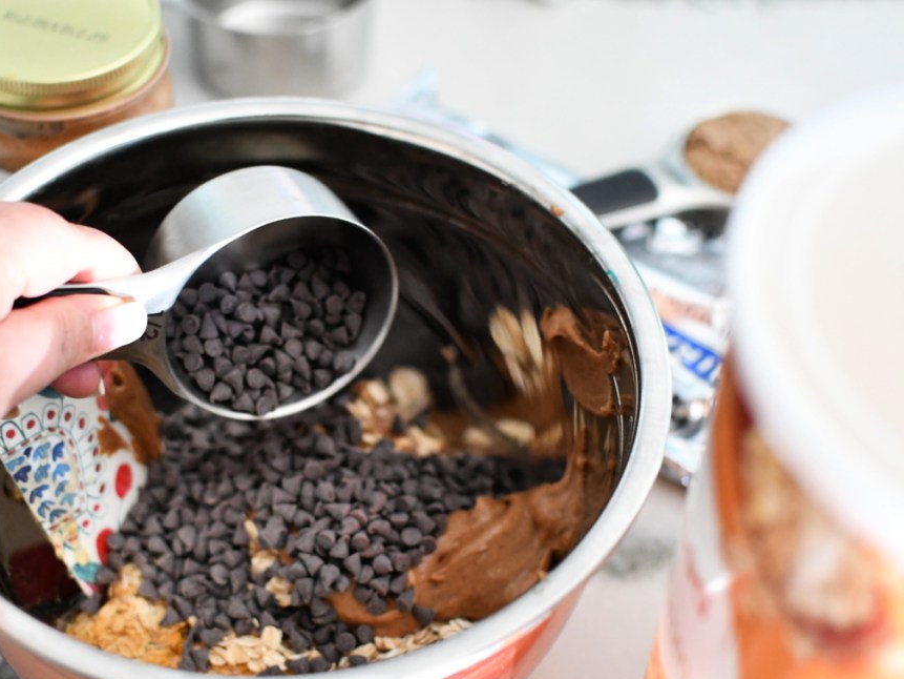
The metal measuring cup at pixel (x=246, y=243) width? Answer in inches.
about 3.2 inches

How far into the scene is the bowl rim at pixel (x=422, y=658), counting from the camera? Answer in inches.
about 15.0 inches

How far away from the viewer does the metal measuring cup at pixel (x=246, y=243) sit? Answer in inches.
about 20.2 inches

